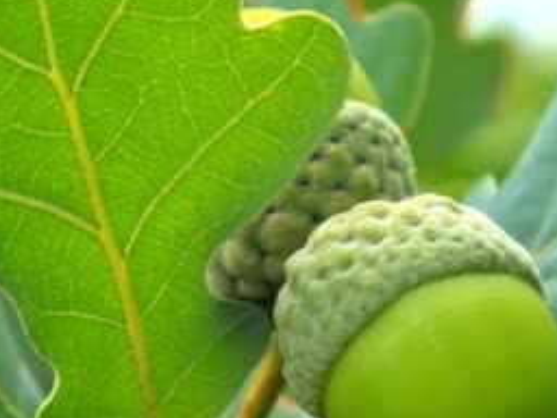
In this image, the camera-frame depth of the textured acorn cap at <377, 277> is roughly 168 mm.
